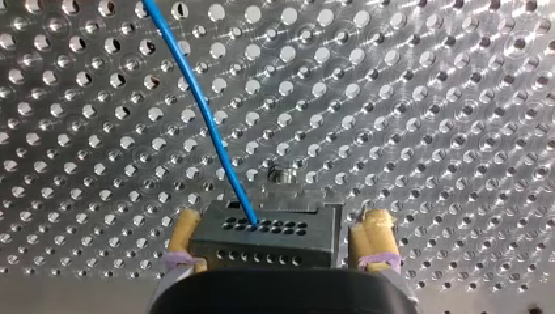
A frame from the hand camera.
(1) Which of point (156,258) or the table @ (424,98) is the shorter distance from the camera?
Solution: the table @ (424,98)
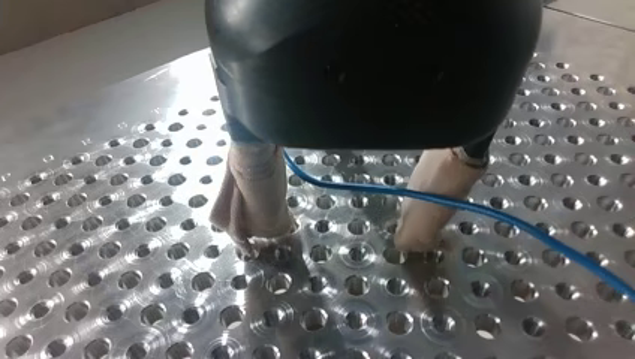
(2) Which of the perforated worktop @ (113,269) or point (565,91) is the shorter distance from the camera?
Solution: the perforated worktop @ (113,269)
